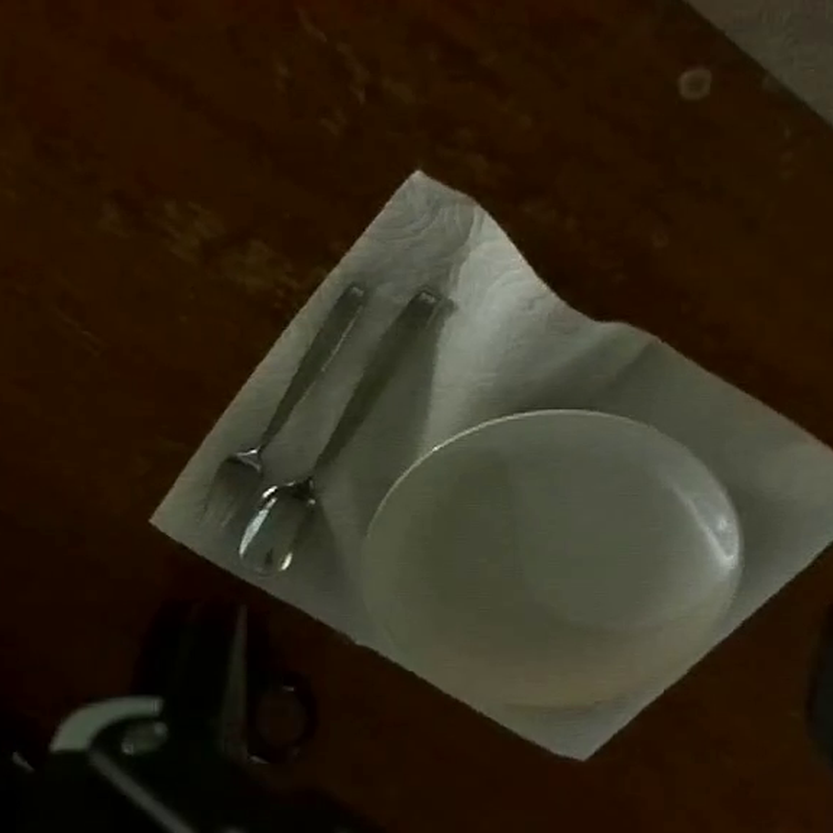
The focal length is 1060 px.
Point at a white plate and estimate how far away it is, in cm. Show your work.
Pixel: (551, 551)
Endpoints: (363, 558), (741, 558)
Span in pixels = 741 - 363 = 378 px
Actual span ≈ 21.5 cm
Depth = focal length · actual span / span in pixels = 1060 · 21.5 / 378 = 60.3 cm
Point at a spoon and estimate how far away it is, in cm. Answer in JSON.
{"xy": [288, 503], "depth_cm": 62.9}
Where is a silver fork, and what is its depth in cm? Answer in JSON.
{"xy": [236, 482], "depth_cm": 63.5}
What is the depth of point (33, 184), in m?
0.55
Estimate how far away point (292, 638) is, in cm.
71.3
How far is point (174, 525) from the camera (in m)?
0.66
